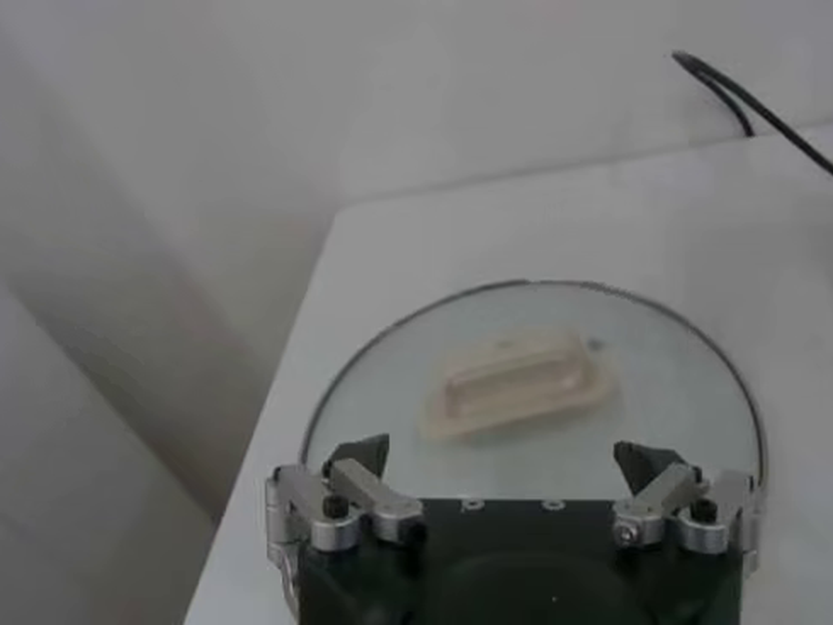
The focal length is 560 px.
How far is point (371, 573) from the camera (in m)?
0.137
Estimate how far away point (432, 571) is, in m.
0.137
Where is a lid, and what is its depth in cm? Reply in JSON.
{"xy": [680, 406], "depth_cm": 34.0}
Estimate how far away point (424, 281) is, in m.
0.491
